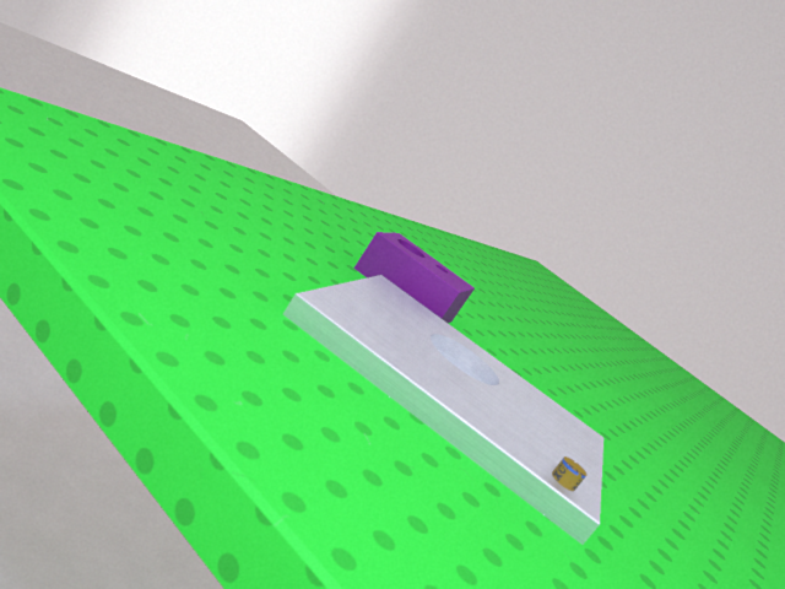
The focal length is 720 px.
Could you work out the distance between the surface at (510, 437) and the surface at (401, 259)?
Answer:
approx. 16.5 centimetres
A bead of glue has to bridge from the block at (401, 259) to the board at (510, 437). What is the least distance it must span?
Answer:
approx. 1.5 centimetres
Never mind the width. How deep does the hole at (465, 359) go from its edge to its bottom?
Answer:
approx. 0.9 centimetres
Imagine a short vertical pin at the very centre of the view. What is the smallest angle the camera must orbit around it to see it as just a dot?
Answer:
approx. 76 degrees
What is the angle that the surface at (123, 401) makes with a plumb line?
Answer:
approx. 0 degrees
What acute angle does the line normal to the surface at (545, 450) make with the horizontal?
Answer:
approx. 90 degrees
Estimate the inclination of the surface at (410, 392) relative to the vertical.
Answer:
approx. 0 degrees
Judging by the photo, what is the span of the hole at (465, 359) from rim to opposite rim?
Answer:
approx. 4.4 centimetres
